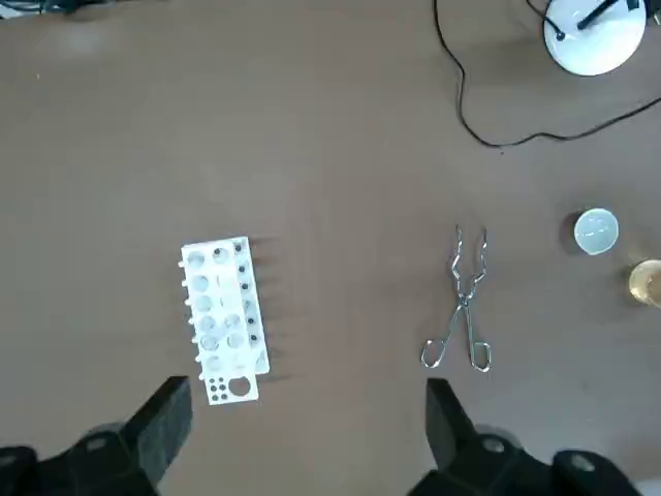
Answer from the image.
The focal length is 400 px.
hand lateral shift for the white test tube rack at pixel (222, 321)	left by 147 millimeters
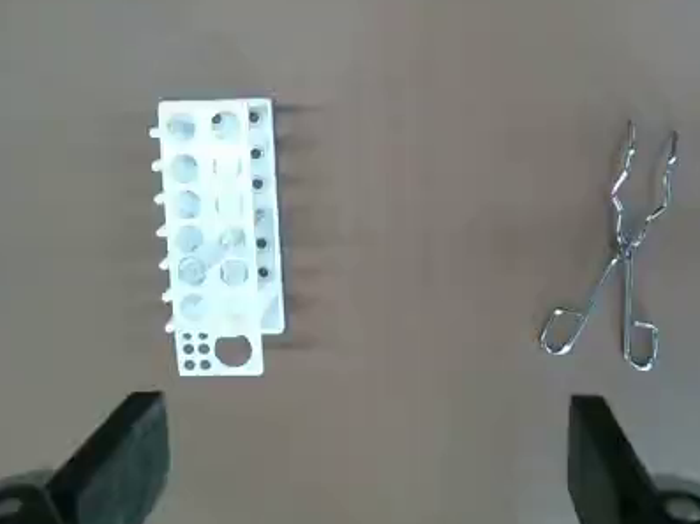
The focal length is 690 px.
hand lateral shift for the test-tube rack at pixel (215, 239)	left by 151 millimeters
